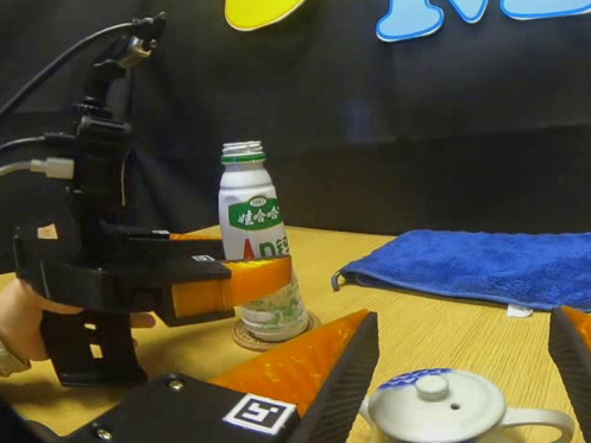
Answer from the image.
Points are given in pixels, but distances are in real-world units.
Query: How far off is point (155, 82) from point (445, 394)? Reply in plain English.
Result: It's about 104.2 cm.
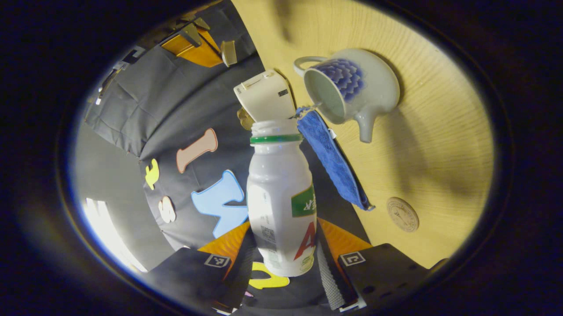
Query: How far off is point (304, 130) from point (223, 186)? Reply in plain English.
Result: It's about 44.6 cm.
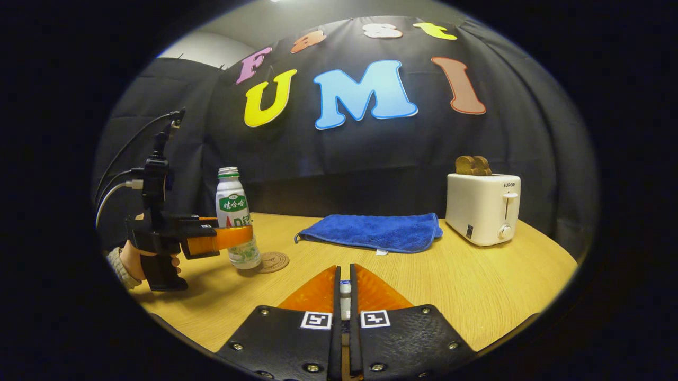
Query: How far off is point (397, 273) from point (427, 156)? Reply in plain English.
Result: It's about 39.9 cm.
